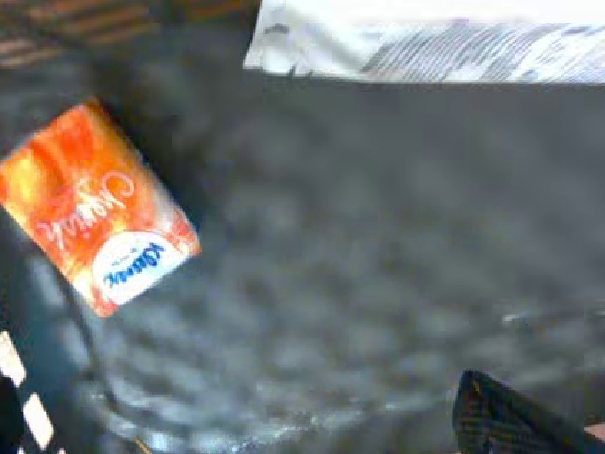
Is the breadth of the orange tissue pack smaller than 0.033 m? Nope.
